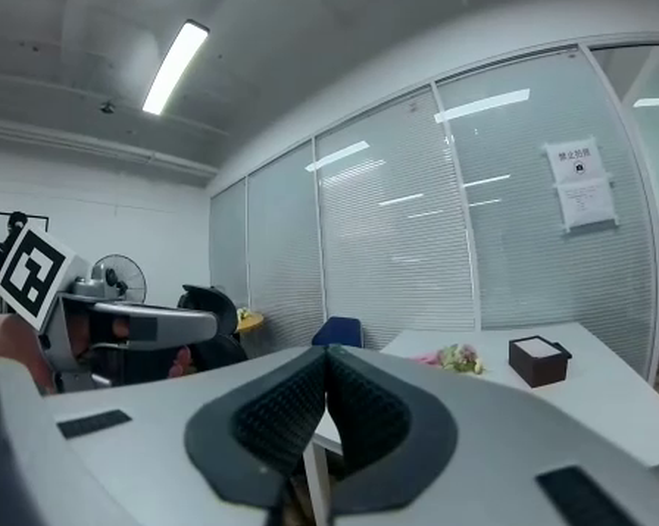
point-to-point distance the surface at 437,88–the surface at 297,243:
1.7 m
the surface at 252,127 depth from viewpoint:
2.5 m
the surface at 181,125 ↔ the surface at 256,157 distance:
1.7 m
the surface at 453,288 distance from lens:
1.2 m
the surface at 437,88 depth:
1.2 m
